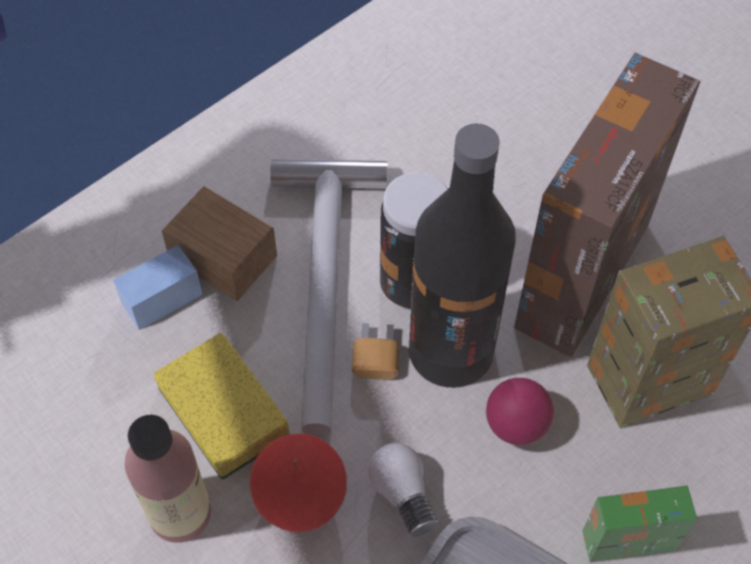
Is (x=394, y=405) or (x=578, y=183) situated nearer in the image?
(x=578, y=183)

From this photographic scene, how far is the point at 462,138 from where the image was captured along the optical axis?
802 millimetres

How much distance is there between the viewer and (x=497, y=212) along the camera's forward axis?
862mm

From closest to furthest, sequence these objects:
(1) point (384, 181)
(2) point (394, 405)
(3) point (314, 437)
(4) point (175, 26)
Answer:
(3) point (314, 437) < (2) point (394, 405) < (1) point (384, 181) < (4) point (175, 26)

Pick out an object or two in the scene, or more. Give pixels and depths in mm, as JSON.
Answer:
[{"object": "block", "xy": [158, 287], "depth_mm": 1043}, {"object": "box", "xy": [671, 330], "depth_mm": 886}]

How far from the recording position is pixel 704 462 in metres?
1.00

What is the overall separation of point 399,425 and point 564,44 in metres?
0.47

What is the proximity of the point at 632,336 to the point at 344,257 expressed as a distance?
297mm

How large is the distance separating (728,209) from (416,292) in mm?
367

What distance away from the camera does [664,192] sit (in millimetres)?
1147

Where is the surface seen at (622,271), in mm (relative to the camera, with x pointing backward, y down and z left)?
(-912, -8, -189)

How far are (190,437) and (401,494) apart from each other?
0.632ft

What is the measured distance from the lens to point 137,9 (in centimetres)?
221.4

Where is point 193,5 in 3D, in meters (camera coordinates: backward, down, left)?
(-2.220, -0.514, 0.338)

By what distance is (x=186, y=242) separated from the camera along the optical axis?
105.7 centimetres

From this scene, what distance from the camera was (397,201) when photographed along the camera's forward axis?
38.47 inches

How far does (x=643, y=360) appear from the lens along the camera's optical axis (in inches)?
36.33
